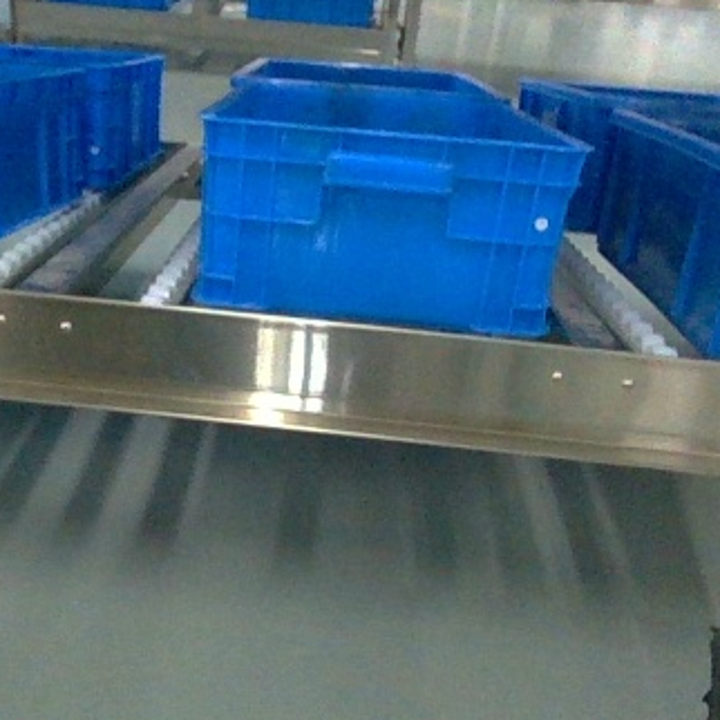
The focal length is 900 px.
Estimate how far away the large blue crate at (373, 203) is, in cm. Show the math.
Actual size ≈ 29.1 cm
Opposite edges: (204, 187), (560, 221)
Size in the image = √((560 - 204)² + (221 - 187)²) = 358 px
Depth = focal length × actual size / size in the image = 900 × 29.1 / 358 = 73.2 cm
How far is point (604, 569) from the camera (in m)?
1.15
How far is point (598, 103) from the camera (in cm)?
109.9
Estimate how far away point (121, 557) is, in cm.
108.2
